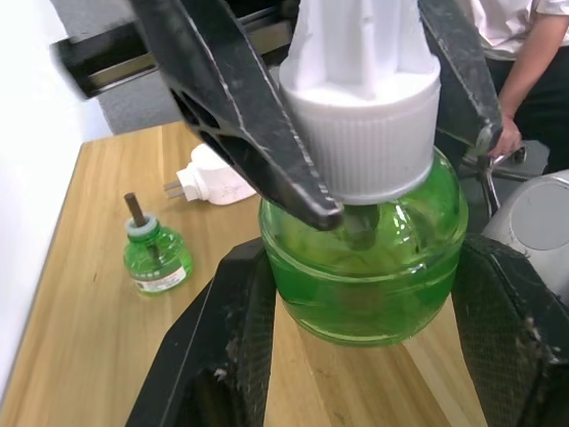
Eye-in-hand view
> If the green bottle at (156, 255) were slid straight up to the top edge of the photo, would it still be in the right half?
No
> Would a gripper starting at the left edge of the image have more or less risk of hitting the green bottle at (156, 255) than one at the right edge?
More
